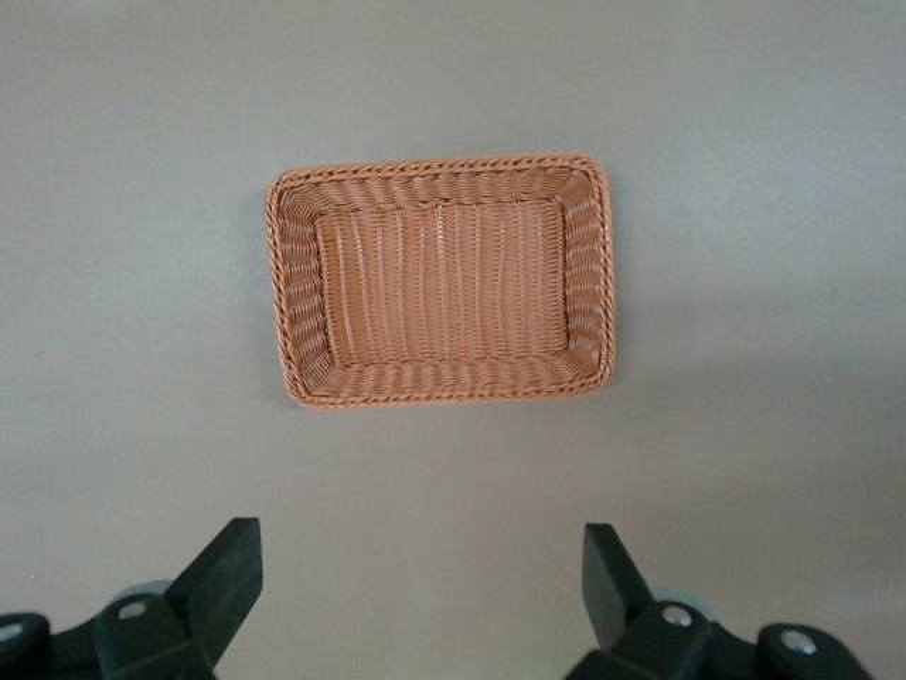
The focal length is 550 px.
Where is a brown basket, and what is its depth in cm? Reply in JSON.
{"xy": [435, 279], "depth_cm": 61.4}
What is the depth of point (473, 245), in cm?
60.9
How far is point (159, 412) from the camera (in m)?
0.642
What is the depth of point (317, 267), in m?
0.610
